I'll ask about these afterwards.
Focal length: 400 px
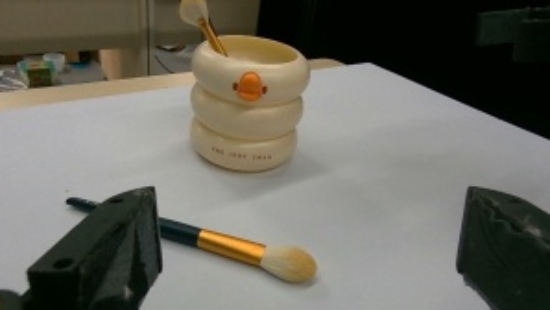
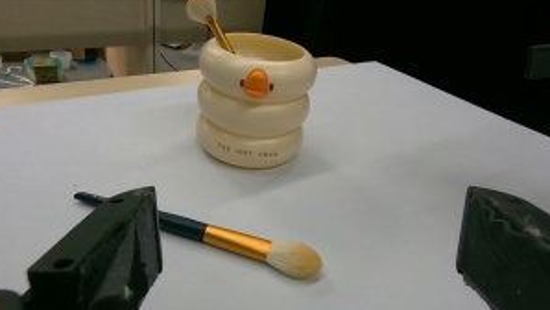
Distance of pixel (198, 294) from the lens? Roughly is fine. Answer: 239 mm.
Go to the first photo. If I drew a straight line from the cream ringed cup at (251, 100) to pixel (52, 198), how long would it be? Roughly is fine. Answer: 167 mm.
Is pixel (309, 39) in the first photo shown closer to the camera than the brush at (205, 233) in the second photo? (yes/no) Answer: No.
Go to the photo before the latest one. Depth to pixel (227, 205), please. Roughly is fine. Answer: 322 mm.
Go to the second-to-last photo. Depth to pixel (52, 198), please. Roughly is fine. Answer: 298 mm.
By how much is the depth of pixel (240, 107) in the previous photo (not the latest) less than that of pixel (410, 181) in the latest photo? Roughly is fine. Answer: 64 mm.
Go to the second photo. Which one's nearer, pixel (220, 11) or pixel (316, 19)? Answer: Pixel (316, 19).
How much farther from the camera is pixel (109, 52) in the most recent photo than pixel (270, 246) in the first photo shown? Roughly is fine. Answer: 1865 mm.
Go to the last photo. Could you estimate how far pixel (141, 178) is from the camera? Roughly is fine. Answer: 335 mm.
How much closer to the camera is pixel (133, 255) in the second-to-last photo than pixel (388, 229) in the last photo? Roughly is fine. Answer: 243 mm.
